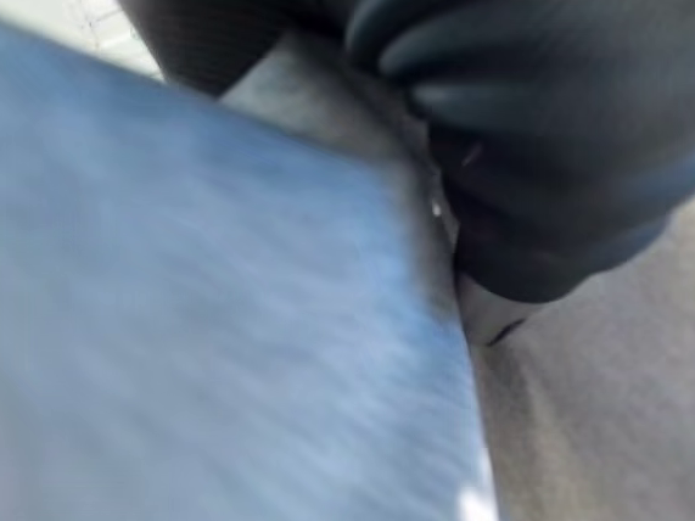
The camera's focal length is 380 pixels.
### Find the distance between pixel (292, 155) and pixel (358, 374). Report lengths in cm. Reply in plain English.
Looks like 4.0 cm.

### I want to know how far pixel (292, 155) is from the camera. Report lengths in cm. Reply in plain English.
Looks like 6.9 cm.

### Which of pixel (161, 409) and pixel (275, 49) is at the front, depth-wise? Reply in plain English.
It looks like pixel (161, 409) is nearer.

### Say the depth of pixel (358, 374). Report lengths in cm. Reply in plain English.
About 6.1 cm from the camera.

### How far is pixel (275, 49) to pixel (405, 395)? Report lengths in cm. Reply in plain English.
~6.5 cm

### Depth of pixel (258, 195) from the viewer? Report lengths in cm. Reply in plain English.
6.4 cm.

